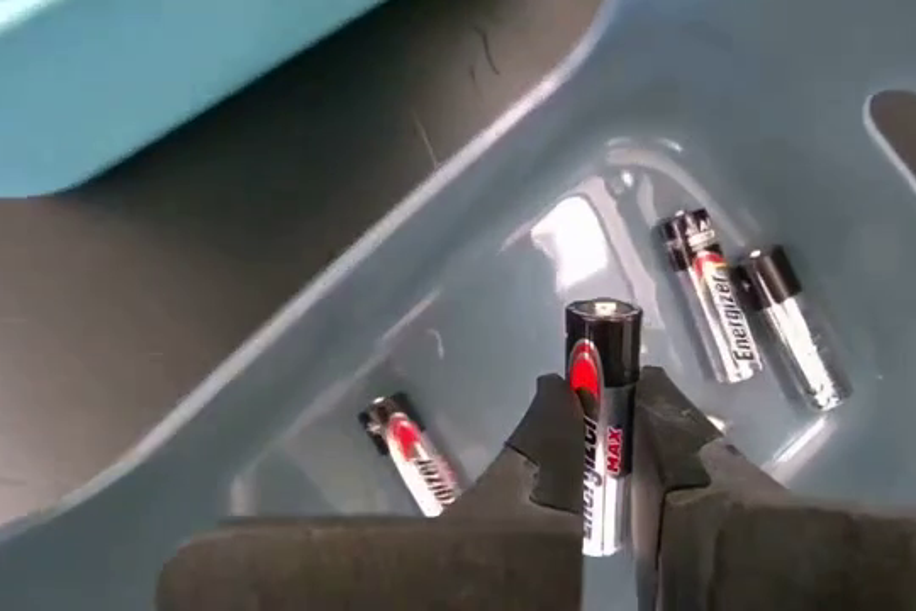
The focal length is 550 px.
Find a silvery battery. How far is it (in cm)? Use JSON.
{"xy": [601, 319], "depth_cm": 9.4}
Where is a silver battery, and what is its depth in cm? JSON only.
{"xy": [765, 272], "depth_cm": 15.4}
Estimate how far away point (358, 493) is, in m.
0.16
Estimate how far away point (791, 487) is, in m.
0.17
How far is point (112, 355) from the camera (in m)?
0.16
